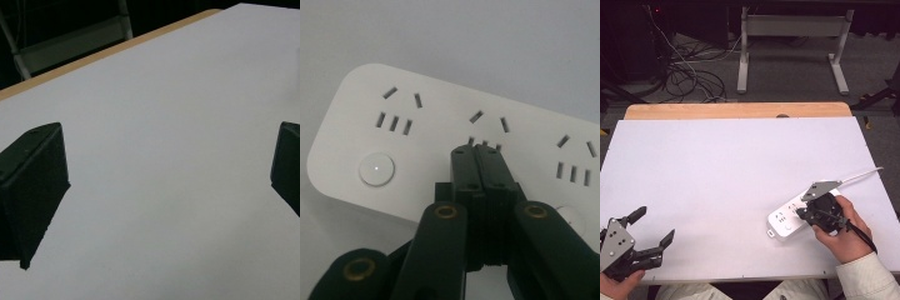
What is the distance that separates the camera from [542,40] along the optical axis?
184 mm

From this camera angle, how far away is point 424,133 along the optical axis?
12.3 cm

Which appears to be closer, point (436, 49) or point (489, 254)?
point (489, 254)

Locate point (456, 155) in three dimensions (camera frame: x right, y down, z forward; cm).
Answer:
(0.2, 0.2, 9.1)

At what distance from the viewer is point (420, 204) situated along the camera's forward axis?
0.370ft

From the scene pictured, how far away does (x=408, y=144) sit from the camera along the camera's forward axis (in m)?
0.121

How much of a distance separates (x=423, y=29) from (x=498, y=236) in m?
0.151

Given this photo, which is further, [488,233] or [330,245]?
[330,245]

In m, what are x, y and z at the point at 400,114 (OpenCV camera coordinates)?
(-0.023, -0.016, 0.125)

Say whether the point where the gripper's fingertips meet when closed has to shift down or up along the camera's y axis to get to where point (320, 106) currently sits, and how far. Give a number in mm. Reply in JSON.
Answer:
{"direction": "up", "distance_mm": 31}

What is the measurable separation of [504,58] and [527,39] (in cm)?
2.3

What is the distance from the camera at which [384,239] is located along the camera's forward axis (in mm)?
136

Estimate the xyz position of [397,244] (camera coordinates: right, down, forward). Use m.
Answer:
(-0.027, 0.048, 0.136)

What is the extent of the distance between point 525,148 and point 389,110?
2.55 inches

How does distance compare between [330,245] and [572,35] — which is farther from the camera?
[572,35]

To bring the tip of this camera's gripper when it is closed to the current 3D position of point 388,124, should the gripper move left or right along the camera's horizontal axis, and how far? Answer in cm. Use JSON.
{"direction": "left", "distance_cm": 3.4}

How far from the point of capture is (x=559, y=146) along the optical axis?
0.415 feet

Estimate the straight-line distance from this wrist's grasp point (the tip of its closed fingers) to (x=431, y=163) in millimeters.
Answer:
15

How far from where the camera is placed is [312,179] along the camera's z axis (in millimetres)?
112

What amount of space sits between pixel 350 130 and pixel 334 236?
0.183ft

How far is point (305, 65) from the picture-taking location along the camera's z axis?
162 mm

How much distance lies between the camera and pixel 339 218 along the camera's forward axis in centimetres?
13.7

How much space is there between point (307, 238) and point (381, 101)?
7.7 centimetres

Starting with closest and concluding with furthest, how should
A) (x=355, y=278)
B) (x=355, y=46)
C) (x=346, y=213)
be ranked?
(x=355, y=278) → (x=346, y=213) → (x=355, y=46)

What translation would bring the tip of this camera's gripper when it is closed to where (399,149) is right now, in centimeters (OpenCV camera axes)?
(-2.8, -0.7, 0.7)

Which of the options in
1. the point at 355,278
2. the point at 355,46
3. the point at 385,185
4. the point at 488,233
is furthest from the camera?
the point at 355,46

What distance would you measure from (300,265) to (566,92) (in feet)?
0.585
